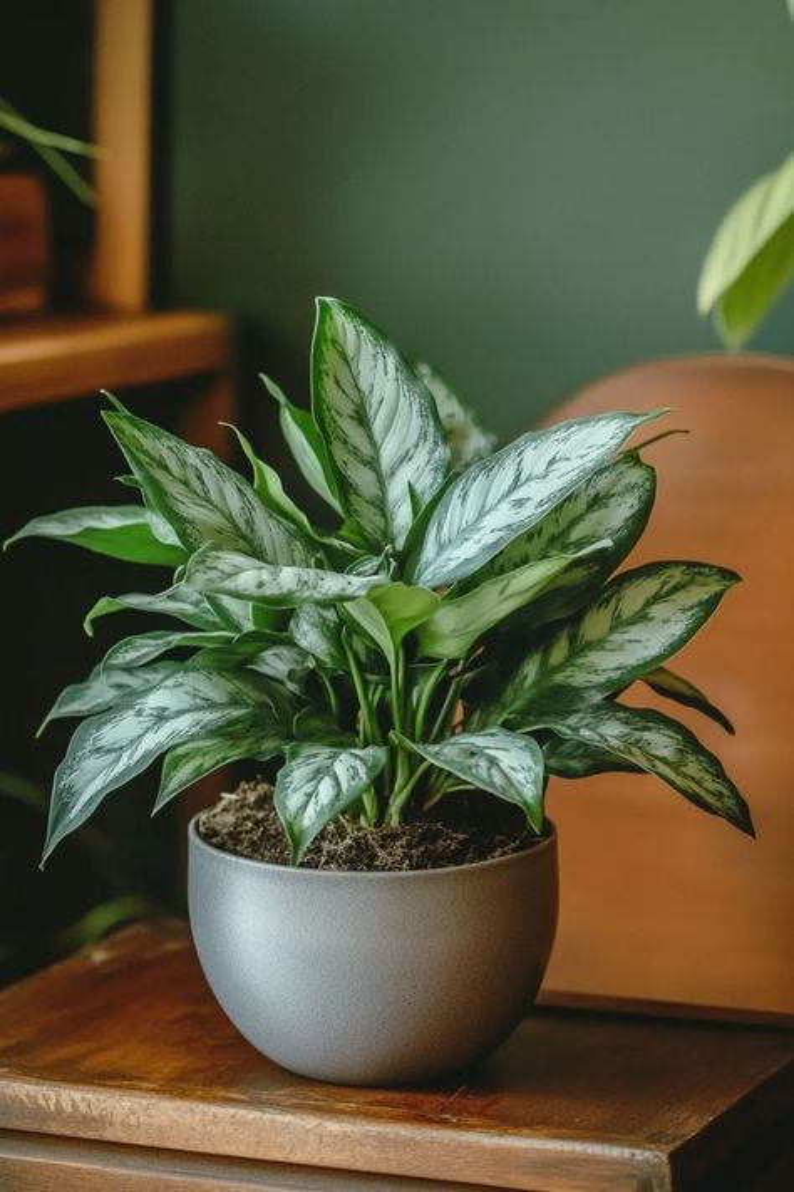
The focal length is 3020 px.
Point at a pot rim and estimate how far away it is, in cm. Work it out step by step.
Location: (372, 875)
Opposite edges: (191, 842), (553, 845)
Apparent size = sqrt((553 - 191)**2 + (845 - 842)**2) = 362 px
Physical size ~ 17.4 cm
Depth = focal length * physical size / apparent size = 3020 * 17.4 / 362 = 145.2 cm
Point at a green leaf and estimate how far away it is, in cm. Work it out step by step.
Location: (374, 423)
Opposite edges: (334, 299), (404, 540)
Apparent size = sqrt((404 - 334)**2 + (540 - 299)**2) = 251 px
Physical size ~ 12.5 cm
Depth = focal length * physical size / apparent size = 3020 * 12.5 / 251 = 150.4 cm
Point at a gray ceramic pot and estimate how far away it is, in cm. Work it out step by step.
Location: (374, 958)
Opposite edges: (200, 958), (545, 961)
Apparent size = sqrt((545 - 200)**2 + (961 - 958)**2) = 345 px
Physical size ~ 16.8 cm
Depth = focal length * physical size / apparent size = 3020 * 16.8 / 345 = 147.1 cm
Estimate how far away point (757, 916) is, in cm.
176.5
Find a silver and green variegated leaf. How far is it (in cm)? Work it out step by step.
Location: (515, 492)
Opposite edges: (414, 569), (662, 411)
Apparent size = sqrt((662 - 414)**2 + (569 - 411)**2) = 294 px
Physical size ~ 13.9 cm
Depth = focal length * physical size / apparent size = 3020 * 13.9 / 294 = 142.8 cm
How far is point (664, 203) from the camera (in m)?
1.963
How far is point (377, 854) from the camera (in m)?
1.480
